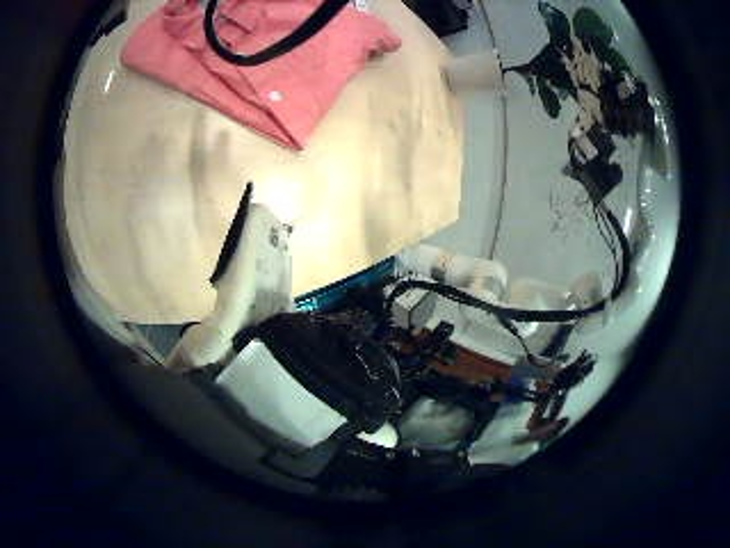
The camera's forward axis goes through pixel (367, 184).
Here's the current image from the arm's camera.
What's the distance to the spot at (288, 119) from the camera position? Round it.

20 cm

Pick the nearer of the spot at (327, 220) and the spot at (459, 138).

the spot at (327, 220)

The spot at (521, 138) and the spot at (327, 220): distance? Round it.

121 cm

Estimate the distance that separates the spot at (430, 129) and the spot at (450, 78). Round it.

27 cm

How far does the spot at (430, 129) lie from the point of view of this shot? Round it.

50 cm

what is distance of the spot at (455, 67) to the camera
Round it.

52 cm

